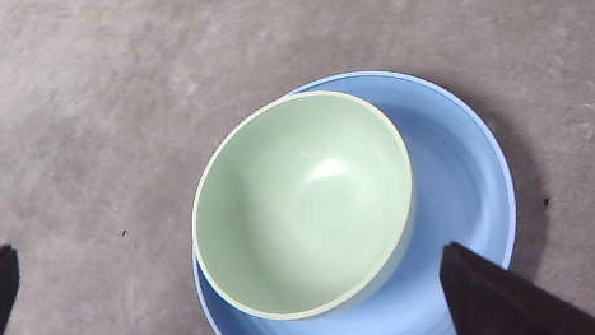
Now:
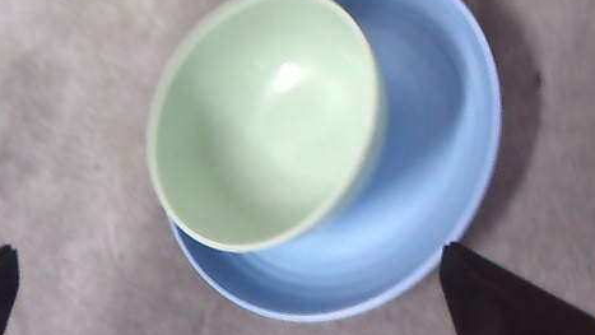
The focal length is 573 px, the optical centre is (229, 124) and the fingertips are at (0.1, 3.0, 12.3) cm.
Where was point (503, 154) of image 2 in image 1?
[514, 264]
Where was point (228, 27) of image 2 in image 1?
[276, 117]
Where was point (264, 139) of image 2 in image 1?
[295, 222]
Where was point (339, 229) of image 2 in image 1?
[358, 318]
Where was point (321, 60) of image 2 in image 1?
[357, 158]
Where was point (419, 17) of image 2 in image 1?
[445, 133]
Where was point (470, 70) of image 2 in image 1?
[489, 186]
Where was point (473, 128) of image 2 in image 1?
[488, 237]
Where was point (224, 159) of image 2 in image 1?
[256, 236]
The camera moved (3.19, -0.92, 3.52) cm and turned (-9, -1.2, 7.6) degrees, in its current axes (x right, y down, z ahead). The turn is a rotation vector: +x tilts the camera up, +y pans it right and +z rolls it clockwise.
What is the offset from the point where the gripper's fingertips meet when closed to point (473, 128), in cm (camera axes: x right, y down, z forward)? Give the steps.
Match in image 1: (488, 237)
Lens distortion: small
With the camera's turn undone = (488, 237) rotated by (9, 1.2, -7.6) degrees = (506, 111)
Disparity in x = 506 - 473 = 33 px
Pixels from centre = 506 - 229 = 277 px
Depth = (focal length * move right - pixels from centre * move ahead) / disparity = (573 * 3.19 - 277 * 3.52) / 33 = (1827.87 - 975.04) / 33 = 852.83 / 33 = 25.8 cm
Right of the camera = (x - centre x) * depth / focal length = (473 - 229) * 25.8 / 573 = 11.0 cm
Down from the camera = (y - centre y) * depth / focal length = (128 - 124) * 25.8 / 573 = 0.2 cm
Offset = (right, down, depth) - fingertips = (11.0, 0.2, 25.8) - (0.1, 3.0, 12.3) = (10.9, -2.8, 13.5) cm
Would closing now pinch that exact spot? no
